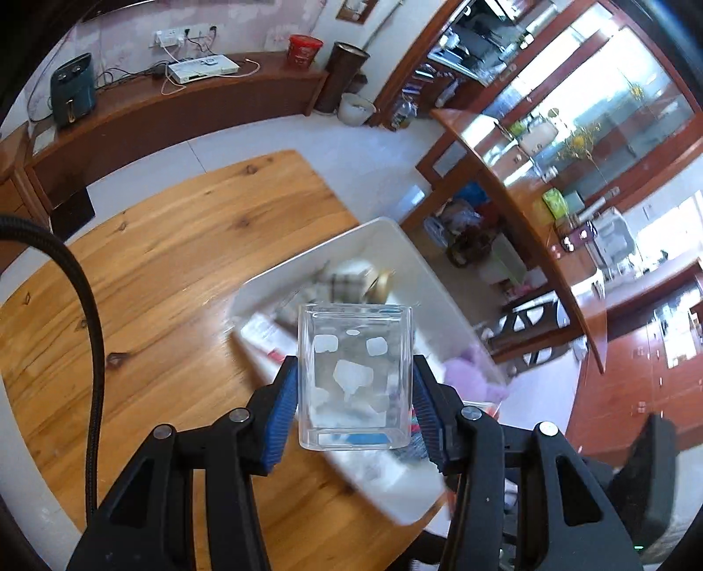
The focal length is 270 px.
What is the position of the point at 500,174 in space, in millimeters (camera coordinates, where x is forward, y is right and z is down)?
(727, 481, -388)

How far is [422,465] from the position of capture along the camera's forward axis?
12.04 inches

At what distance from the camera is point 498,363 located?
123.5 centimetres

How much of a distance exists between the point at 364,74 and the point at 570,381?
3.111 m

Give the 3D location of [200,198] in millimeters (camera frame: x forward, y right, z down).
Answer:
(348, -234, -145)

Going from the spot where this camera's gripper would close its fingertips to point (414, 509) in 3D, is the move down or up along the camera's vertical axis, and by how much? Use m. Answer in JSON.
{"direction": "down", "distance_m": 0.209}

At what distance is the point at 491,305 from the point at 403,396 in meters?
1.744

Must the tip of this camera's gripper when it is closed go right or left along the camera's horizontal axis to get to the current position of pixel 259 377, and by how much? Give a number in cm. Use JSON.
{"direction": "left", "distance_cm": 11.2}

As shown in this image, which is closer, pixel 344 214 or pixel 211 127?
pixel 344 214

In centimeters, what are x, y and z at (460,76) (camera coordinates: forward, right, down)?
(182.6, 104.0, -210.3)

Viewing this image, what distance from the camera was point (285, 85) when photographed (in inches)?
47.28

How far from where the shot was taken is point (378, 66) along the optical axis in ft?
4.775

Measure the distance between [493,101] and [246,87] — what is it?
145.2 cm

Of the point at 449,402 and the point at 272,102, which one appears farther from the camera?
the point at 272,102

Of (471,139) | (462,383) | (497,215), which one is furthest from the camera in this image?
(497,215)

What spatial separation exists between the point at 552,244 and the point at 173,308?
40.12 inches

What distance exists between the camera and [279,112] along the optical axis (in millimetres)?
1408

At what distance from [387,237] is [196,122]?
1.368 meters

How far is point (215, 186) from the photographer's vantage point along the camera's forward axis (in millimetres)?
367

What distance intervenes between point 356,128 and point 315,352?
207.5 cm

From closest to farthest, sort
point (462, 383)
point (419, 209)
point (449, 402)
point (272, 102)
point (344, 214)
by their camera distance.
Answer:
point (449, 402) < point (462, 383) < point (344, 214) < point (419, 209) < point (272, 102)

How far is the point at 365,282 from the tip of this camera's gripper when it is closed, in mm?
231

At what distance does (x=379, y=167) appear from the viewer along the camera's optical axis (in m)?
1.661

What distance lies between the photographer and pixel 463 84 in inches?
81.25

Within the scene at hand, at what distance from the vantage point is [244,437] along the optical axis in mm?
68

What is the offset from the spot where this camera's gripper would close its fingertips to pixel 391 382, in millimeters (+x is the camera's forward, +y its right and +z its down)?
(-19, 17, 3)

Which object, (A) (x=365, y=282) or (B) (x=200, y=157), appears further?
(B) (x=200, y=157)
